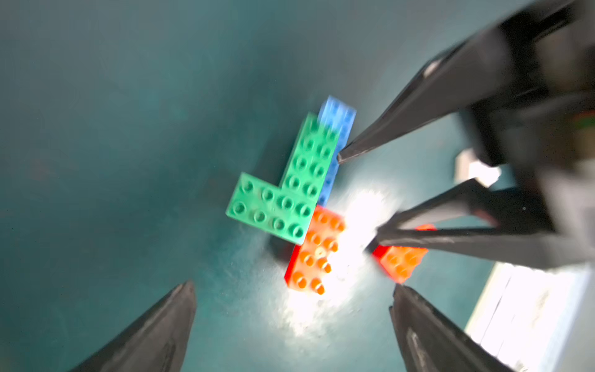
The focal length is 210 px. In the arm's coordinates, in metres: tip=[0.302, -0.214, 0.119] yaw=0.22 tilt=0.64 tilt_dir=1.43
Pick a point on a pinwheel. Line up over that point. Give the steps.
Pinwheel: at (276, 206)
Where the gripper would land: (267, 253)
Offset right in the picture ~ 0.002 m
Offset up in the picture ~ 0.040 m
Picture right, in the arm's axes = (cos(yaw), sin(yaw)) = (cos(0.22), sin(0.22)) = (0.976, 0.218)
Picture up, in the arm's axes = (-sin(yaw), cos(yaw)) = (-0.218, 0.976)
Move = offset right * picture right + offset up * picture up = 0.002 * (0.976, 0.218) + 0.040 * (-0.218, 0.976) = (-0.007, 0.039) m
Target = tip + move = (0.302, -0.214) + (-0.007, 0.039) = (0.295, -0.175) m
Length of the move = sqrt((-0.007)**2 + 0.039**2) = 0.040 m
Already lined up (within 0.02 m)? 0.040 >= 0.02, so no
